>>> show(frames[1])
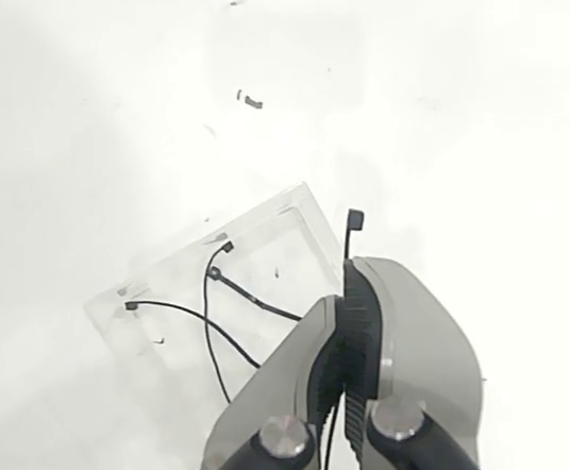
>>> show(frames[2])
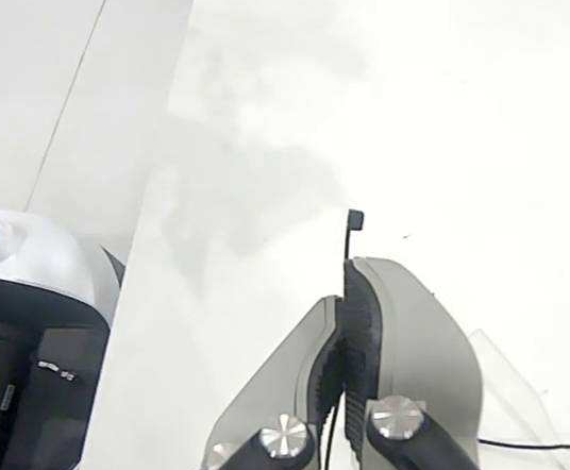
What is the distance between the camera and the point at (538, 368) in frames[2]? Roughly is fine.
About 26 centimetres.

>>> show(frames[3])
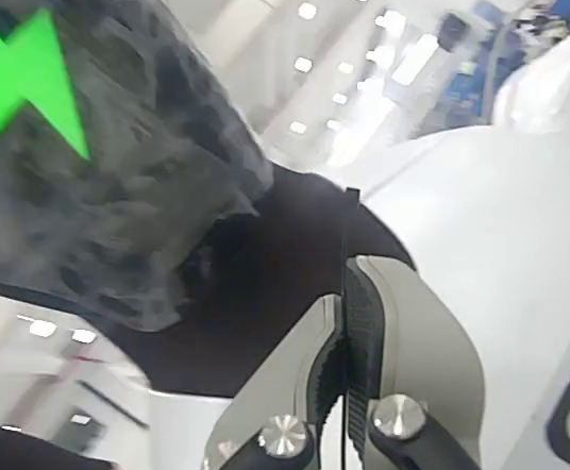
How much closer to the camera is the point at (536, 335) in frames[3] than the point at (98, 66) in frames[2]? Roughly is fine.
136 centimetres.

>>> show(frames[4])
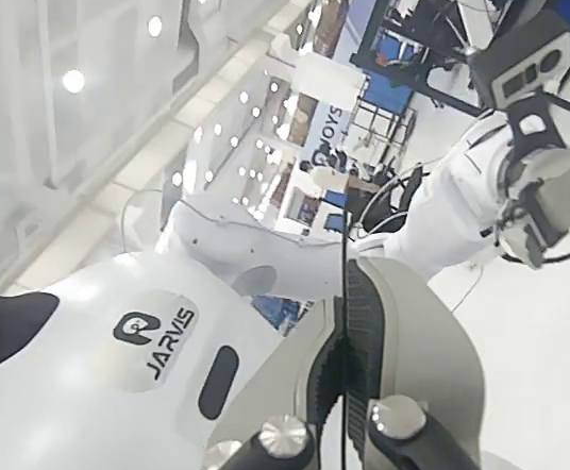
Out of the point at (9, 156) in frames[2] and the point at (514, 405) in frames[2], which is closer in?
The point at (514, 405) in frames[2].

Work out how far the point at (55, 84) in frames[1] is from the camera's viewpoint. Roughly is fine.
About 21 centimetres.

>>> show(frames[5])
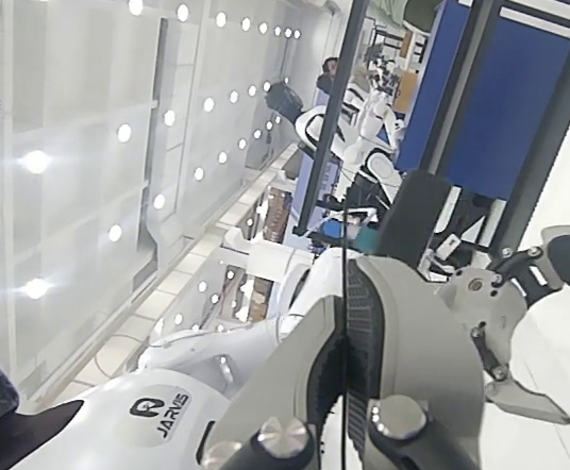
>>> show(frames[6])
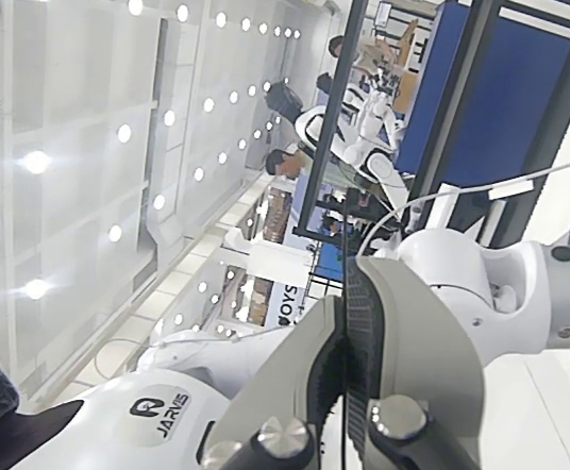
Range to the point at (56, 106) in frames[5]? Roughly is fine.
About 446 centimetres.

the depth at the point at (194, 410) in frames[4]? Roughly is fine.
About 37 centimetres.

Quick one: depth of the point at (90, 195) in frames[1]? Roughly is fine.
About 21 centimetres.

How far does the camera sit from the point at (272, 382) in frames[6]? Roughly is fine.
About 10 centimetres.

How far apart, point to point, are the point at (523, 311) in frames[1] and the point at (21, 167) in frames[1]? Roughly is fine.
About 22 centimetres.

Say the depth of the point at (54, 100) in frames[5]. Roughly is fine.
About 443 centimetres.

